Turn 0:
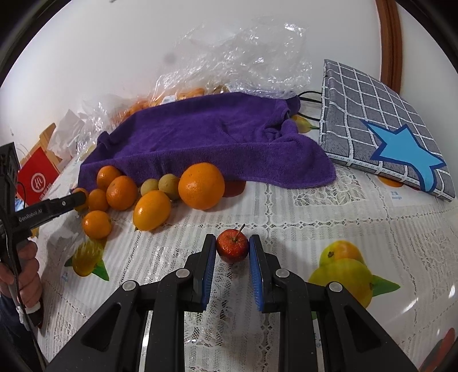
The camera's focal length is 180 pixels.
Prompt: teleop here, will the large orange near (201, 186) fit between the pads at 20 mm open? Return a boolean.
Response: False

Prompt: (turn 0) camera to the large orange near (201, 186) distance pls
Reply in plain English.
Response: The camera is 145 mm from the large orange near (201, 186).

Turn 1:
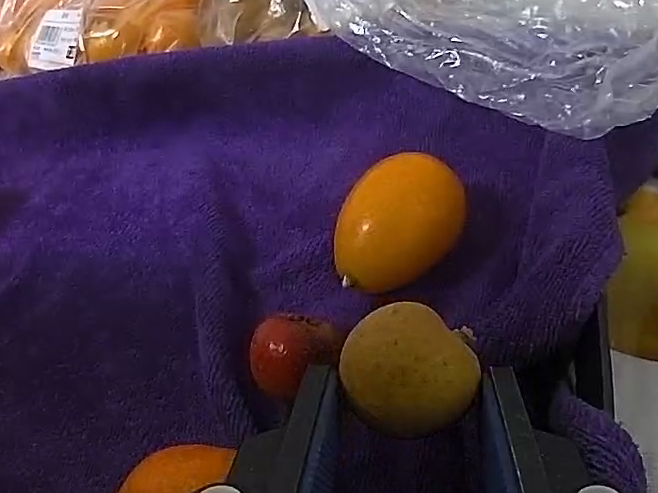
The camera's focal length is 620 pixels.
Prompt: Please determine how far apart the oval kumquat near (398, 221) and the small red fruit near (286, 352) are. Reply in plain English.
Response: Approximately 45 mm.

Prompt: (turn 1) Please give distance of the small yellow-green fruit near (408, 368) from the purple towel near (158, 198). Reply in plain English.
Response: It's about 142 mm.

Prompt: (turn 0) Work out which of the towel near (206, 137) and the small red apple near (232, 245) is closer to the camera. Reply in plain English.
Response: The nearer one is the small red apple.

